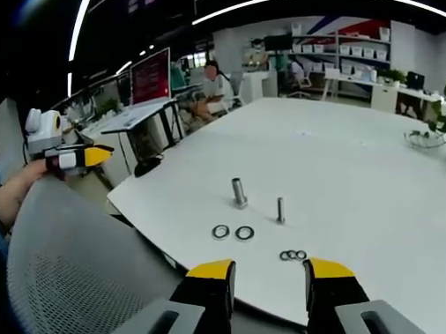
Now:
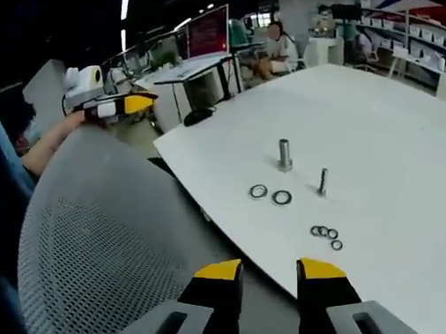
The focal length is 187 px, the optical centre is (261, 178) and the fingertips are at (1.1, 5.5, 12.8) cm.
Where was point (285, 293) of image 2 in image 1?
[274, 319]
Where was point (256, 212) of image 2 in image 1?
[222, 251]
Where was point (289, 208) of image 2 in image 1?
[254, 241]
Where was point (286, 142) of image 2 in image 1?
[239, 180]
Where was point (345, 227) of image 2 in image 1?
[313, 247]
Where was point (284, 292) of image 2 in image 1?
[273, 318]
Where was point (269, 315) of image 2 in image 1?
out of view
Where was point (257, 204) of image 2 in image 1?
[222, 244]
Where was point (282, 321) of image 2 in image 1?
out of view
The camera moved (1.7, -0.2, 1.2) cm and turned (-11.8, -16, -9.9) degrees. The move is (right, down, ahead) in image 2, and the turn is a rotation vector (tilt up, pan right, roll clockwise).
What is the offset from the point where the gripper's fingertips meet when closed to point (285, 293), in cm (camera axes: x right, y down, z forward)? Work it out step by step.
Same point in image 1: (274, 319)
Lens distortion: too large to triangulate
Depth ≈ 22.4 cm
Right of the camera ≈ 3.3 cm
Down from the camera ≈ 15.9 cm
Offset = (right, down, depth) - fingertips = (3.3, 15.9, 22.4) - (1.1, 5.5, 12.8) = (2.2, 10.4, 9.6) cm
Between the fingers? no
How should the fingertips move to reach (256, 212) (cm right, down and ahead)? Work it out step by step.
Same point in image 1: (222, 251)
Lens distortion: too large to triangulate
Depth ≈ 32.5 cm
Right of the camera = (x - centre x) × depth / focal length = (256 - 261) × 32.5 / 187 = -0.9 cm
Down from the camera = (y - centre y) × depth / focal length = (212 - 178) × 32.5 / 187 = 5.9 cm
Offset = (right, down, depth) - fingertips = (-0.9, 5.9, 32.5) - (1.1, 5.5, 12.8) = (-2.0, 0.4, 19.7) cm
Between the fingers? no
